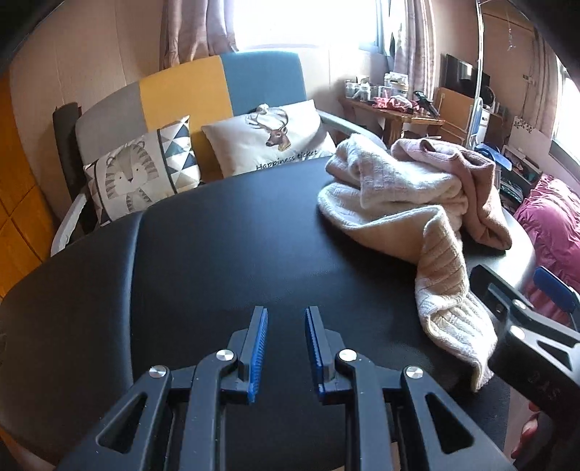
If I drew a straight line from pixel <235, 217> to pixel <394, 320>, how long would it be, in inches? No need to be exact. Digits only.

12

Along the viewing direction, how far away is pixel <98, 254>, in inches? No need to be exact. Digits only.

14

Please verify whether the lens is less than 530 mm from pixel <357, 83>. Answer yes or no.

No

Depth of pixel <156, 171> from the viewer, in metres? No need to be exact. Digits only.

0.73

